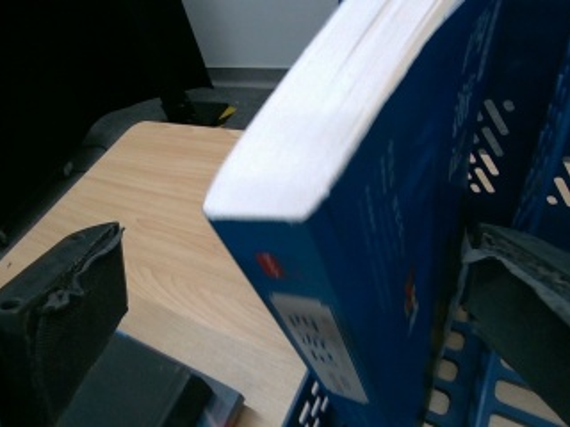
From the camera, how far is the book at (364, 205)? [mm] Approximately 105 mm.
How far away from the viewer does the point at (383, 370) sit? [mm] Approximately 156 mm.
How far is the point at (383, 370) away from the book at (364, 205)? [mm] Approximately 84 mm.
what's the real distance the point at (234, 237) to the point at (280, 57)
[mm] Approximately 1696 mm.
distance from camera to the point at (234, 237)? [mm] Approximately 95 mm.
